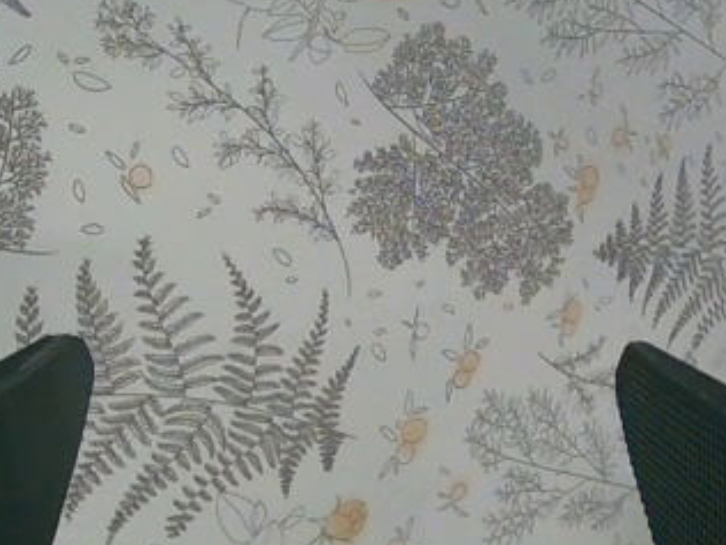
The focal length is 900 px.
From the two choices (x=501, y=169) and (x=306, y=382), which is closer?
(x=306, y=382)

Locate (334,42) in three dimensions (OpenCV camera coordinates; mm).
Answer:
(-10, -77, 301)

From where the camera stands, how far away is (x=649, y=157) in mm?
409

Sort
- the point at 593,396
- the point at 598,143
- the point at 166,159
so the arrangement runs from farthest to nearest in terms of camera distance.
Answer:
the point at 593,396 > the point at 598,143 > the point at 166,159

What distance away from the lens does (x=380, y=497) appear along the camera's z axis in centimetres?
36.0

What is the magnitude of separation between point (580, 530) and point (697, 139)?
0.196 meters

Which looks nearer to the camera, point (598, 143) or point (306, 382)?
point (306, 382)

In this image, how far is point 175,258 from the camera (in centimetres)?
28.6

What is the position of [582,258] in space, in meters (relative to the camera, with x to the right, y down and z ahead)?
(0.097, -0.006, 0.398)

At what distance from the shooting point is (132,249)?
10.90 inches

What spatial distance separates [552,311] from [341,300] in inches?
4.43

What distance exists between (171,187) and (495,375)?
0.557 ft

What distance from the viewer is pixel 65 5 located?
0.817ft

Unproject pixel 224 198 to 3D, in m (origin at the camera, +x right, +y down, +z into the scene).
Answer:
(-0.045, -0.024, 0.291)

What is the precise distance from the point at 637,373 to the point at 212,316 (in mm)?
184

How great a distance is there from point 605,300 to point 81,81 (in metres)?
0.257

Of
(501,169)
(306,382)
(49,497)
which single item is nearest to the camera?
(49,497)

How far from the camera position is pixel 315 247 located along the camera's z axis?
31.6 cm

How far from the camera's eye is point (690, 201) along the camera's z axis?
434 mm

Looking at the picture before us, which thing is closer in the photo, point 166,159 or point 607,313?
point 166,159

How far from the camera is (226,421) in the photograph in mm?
311

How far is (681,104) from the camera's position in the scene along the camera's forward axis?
41.4 cm
